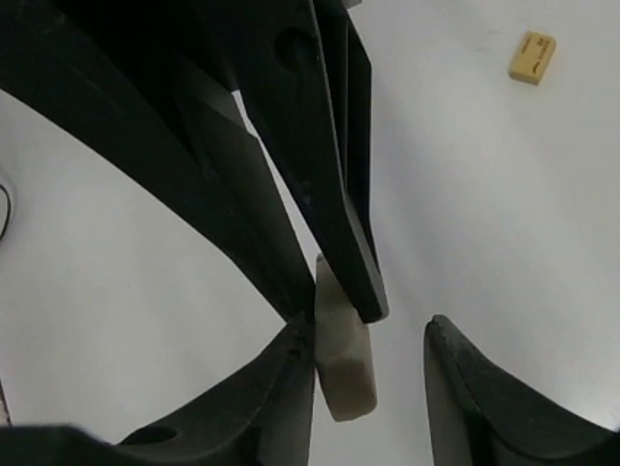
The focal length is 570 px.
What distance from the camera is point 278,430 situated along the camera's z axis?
0.298ft

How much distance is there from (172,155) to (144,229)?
376mm

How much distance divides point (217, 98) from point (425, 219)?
0.275 m

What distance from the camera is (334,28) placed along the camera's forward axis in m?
0.139

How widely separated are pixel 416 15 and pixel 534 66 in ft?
0.347

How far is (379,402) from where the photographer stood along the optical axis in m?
0.373

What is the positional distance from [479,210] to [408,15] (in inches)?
6.62

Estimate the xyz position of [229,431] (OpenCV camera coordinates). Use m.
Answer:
(-0.011, 0.026, 0.077)

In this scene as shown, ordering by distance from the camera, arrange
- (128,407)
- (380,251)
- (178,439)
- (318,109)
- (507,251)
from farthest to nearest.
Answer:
1. (128,407)
2. (380,251)
3. (507,251)
4. (318,109)
5. (178,439)

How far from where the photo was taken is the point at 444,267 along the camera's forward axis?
1.242 ft

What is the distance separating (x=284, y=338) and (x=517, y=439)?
0.219 feet

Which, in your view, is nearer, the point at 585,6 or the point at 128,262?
the point at 585,6

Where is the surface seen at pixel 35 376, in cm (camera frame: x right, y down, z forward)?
(-21.8, 11.5, 48.3)

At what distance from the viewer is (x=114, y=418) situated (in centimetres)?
44.6

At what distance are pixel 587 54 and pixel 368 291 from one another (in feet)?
1.064

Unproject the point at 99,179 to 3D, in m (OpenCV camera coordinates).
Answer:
(-0.177, -0.045, 0.510)

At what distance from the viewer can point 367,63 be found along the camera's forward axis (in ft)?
0.522

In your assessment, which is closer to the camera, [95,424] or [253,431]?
[253,431]

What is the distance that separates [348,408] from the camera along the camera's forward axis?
0.135m

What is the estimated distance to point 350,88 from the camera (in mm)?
148

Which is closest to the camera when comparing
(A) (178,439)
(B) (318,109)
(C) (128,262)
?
(A) (178,439)

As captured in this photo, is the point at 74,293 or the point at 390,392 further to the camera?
the point at 74,293

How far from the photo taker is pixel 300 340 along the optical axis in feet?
0.410
